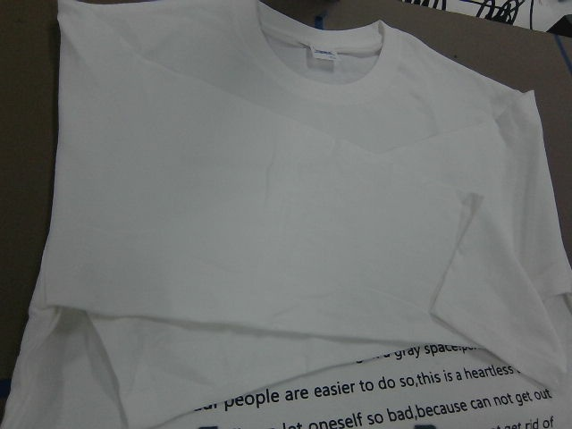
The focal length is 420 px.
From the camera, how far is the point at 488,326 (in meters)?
0.367

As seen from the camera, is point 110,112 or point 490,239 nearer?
point 110,112

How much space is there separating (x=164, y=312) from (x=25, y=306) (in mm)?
85

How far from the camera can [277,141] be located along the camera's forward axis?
375mm

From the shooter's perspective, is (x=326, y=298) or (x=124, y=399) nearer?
(x=124, y=399)

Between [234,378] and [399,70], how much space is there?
1.213ft

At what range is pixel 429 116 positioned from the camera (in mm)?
456

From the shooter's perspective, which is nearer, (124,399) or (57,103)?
(124,399)

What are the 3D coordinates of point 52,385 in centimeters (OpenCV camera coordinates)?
(-14.1, 10.1, 24.9)

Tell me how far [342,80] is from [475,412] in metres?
0.328

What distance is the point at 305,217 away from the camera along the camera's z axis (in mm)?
353

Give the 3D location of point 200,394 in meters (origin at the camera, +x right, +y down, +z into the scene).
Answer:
(-0.056, 0.117, 0.273)

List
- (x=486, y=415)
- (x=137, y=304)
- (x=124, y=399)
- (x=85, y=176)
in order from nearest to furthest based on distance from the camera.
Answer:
1. (x=124, y=399)
2. (x=137, y=304)
3. (x=85, y=176)
4. (x=486, y=415)

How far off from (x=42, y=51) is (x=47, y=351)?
0.237m

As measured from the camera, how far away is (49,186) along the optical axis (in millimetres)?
296

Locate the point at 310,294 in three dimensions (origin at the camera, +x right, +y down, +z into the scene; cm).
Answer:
(1.9, 6.1, 32.6)

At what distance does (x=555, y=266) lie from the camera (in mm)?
426

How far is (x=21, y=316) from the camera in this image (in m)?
0.259

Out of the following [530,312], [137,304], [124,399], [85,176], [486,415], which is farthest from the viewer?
[530,312]

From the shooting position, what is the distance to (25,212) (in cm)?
28.4

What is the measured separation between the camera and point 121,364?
265 millimetres

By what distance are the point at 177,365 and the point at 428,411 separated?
19.3 cm

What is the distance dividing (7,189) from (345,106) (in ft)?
0.985
